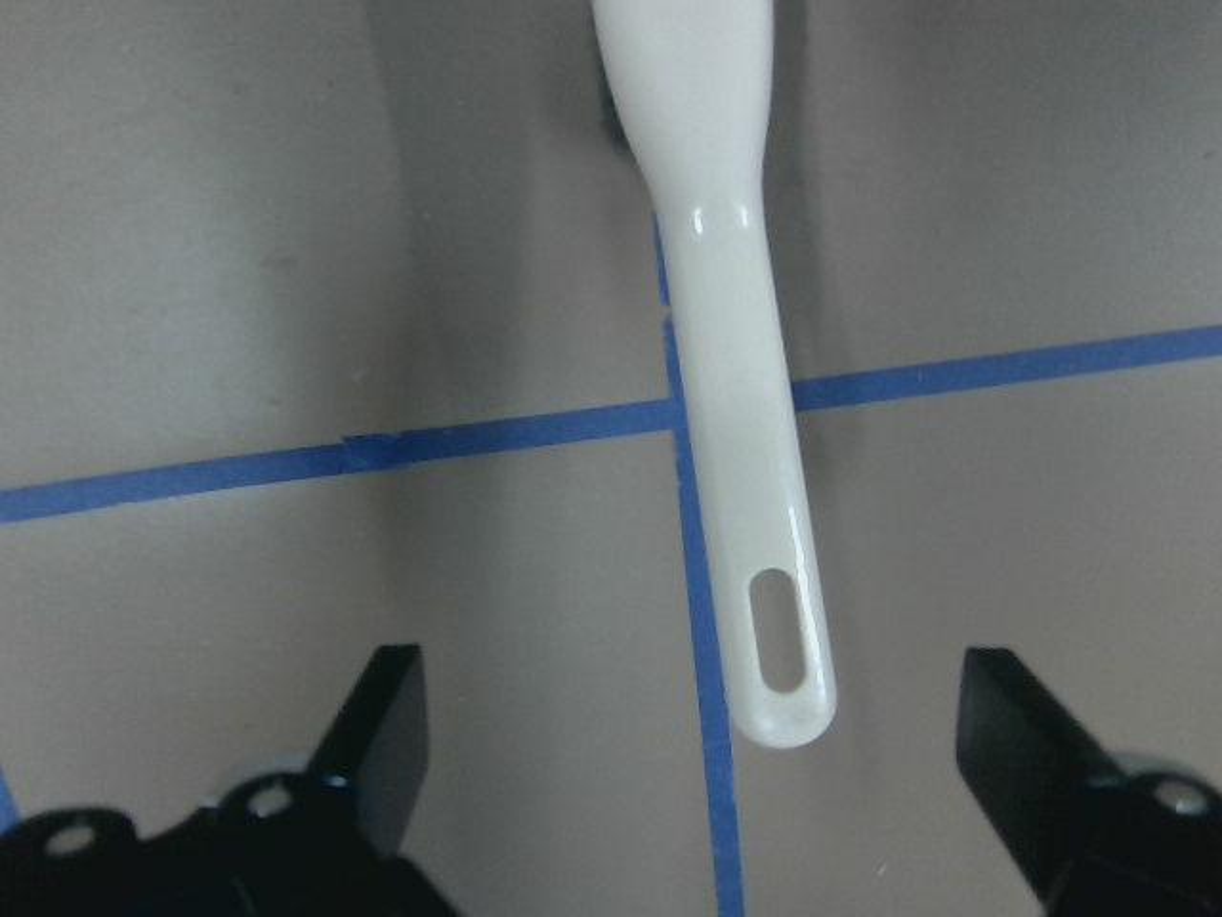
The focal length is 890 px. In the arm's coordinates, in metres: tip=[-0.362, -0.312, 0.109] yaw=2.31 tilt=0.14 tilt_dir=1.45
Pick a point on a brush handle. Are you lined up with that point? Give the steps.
Brush handle: pixel (690, 62)
Spot straight below the gripper: (637, 465)
Error right in the picture ≈ 0.008 m
Error up in the picture ≈ 0.105 m
Picture right, in the arm's axes = (cos(yaw), sin(yaw)) = (cos(2.31), sin(2.31)) = (-0.674, 0.739)
Picture up, in the arm's axes = (-sin(yaw), cos(yaw)) = (-0.739, -0.674)
Move = error right · picture right + error up · picture up = 0.008 · (-0.674, 0.739) + 0.105 · (-0.739, -0.674) = (-0.083, -0.065) m
Target = tip + move = (-0.362, -0.312) + (-0.083, -0.065) = (-0.445, -0.377) m
Distance to move = √((-0.083)² + (-0.065)²) = 0.105 m
Lined up (within 0.02 m)? 0.105 ≥ 0.02, so no
